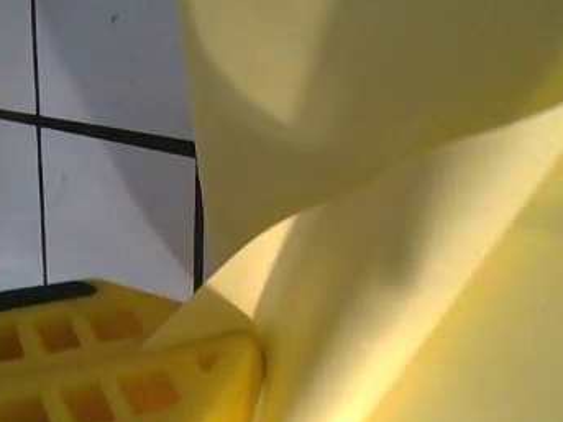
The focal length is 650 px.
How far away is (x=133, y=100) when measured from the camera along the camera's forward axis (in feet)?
0.571

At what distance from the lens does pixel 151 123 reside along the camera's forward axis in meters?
0.168

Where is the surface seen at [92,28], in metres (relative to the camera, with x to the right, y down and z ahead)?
(-0.054, -0.052, 0.187)

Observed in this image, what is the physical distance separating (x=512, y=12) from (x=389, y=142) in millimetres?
27

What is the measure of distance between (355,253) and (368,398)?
0.085 feet

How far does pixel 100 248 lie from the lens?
19.9cm

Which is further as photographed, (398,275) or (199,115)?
(199,115)

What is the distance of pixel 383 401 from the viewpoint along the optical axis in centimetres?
11.7

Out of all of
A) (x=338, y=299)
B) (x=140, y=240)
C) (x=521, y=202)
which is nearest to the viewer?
(x=521, y=202)

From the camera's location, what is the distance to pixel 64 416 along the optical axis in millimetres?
109

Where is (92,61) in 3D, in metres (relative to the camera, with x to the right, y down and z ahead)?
(-0.055, -0.043, 0.189)

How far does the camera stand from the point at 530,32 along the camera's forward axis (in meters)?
0.093

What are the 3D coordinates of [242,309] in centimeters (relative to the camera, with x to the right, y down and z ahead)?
(-0.8, 2.0, 13.2)

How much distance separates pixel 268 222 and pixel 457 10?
5.7 centimetres

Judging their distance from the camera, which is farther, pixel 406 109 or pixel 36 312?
pixel 36 312

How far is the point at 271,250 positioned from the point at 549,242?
0.053 m

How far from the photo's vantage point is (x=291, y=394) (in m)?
0.123

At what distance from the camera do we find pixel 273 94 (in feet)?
0.436

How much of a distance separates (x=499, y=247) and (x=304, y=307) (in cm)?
3.9

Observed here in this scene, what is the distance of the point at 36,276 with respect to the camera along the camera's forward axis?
24.4 cm

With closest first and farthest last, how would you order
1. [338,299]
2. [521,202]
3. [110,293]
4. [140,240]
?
[521,202], [338,299], [110,293], [140,240]

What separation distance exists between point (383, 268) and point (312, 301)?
0.020 m
